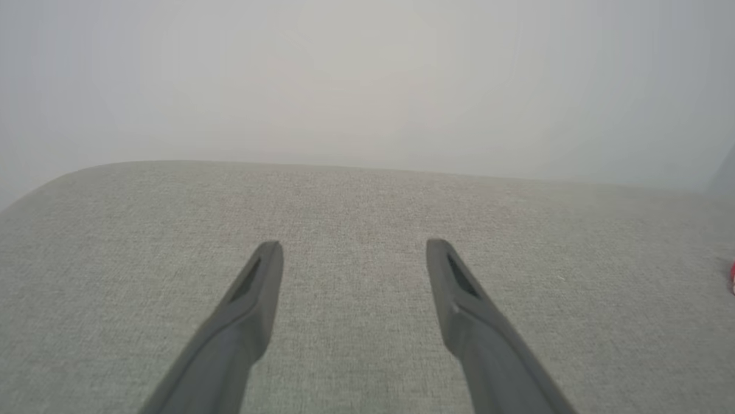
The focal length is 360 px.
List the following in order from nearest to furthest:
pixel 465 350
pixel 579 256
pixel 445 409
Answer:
pixel 465 350
pixel 445 409
pixel 579 256

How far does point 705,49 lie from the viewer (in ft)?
1.72

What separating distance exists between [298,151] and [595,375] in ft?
1.62

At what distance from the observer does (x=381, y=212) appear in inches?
12.17

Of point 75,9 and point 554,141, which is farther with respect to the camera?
point 554,141

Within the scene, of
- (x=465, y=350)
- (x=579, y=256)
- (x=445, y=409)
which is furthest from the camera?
(x=579, y=256)

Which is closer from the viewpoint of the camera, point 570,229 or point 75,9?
point 570,229

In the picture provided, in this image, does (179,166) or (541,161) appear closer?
(179,166)

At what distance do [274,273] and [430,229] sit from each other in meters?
0.21

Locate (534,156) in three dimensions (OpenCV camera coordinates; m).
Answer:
(0.285, -0.086, 0.614)

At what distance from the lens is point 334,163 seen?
0.60m

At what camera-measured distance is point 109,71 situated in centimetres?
50.8

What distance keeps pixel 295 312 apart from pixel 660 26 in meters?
0.64

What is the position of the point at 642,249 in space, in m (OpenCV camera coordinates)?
(0.219, 0.034, 0.288)

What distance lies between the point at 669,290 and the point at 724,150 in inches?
23.17

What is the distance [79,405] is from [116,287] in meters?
0.08

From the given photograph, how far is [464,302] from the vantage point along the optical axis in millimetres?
82

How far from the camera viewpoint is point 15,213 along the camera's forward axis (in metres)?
0.31

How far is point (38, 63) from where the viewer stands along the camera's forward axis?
49.8cm

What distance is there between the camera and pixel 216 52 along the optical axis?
49.9 cm

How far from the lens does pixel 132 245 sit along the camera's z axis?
0.869 ft

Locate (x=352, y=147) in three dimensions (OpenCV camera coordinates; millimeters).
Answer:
(-24, -99, 589)

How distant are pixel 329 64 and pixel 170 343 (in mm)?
426
